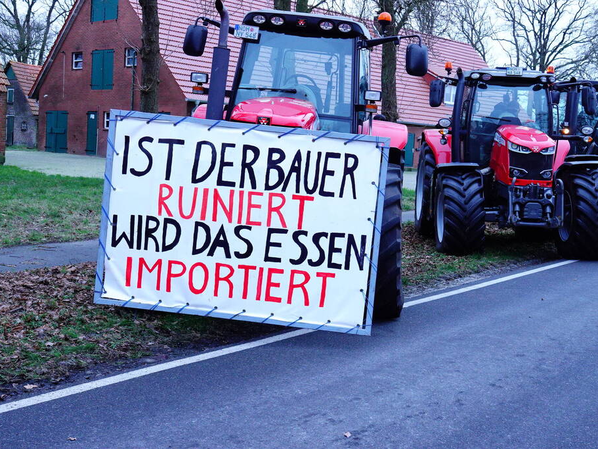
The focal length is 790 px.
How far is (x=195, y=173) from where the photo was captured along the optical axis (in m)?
6.32

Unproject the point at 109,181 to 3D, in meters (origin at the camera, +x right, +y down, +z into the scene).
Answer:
(-1.54, -0.35, 6.42)

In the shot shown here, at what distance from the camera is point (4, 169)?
21.5 meters

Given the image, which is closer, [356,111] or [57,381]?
[57,381]

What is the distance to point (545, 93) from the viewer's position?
12.0 meters

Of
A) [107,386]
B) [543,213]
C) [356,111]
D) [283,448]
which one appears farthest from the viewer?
[543,213]

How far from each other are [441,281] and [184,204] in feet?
13.9

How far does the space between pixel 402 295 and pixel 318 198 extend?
6.40 feet

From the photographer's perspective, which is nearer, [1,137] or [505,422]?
[505,422]

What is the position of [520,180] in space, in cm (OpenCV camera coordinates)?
(317, -63, 1124)

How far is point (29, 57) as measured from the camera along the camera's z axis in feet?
183

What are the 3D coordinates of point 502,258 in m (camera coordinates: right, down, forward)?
(2.95, 0.49, 11.42)

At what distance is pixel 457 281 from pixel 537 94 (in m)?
3.92

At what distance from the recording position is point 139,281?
252 inches

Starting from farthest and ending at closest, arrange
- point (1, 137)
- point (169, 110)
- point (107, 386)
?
point (169, 110)
point (1, 137)
point (107, 386)

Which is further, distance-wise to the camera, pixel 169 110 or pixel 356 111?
pixel 169 110

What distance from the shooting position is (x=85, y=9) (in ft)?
122

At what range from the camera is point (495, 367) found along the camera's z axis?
5.89 m

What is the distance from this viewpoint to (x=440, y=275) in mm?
9828

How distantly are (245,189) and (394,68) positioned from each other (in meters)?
16.4

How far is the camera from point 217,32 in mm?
29373

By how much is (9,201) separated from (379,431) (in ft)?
36.8

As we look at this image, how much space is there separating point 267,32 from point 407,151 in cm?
3170
